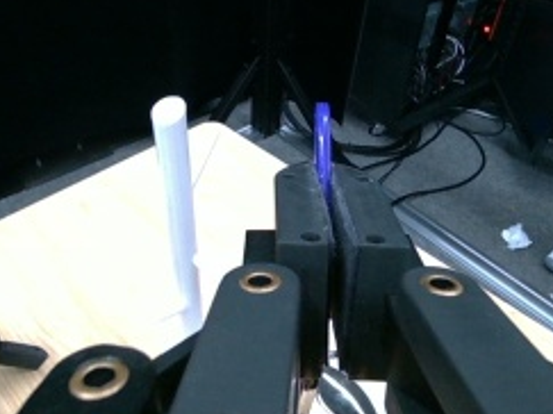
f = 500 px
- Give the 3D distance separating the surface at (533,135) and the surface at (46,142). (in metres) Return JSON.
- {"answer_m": 1.51}
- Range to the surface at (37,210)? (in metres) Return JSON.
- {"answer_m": 0.59}
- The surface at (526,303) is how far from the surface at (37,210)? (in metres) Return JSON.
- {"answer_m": 1.17}
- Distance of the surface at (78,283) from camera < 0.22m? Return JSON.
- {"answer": false}
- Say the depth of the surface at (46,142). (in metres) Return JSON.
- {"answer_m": 1.50}
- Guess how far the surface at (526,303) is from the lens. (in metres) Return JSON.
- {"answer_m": 1.27}
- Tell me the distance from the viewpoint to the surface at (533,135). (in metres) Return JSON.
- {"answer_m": 1.54}
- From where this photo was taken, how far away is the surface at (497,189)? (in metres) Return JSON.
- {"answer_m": 1.63}
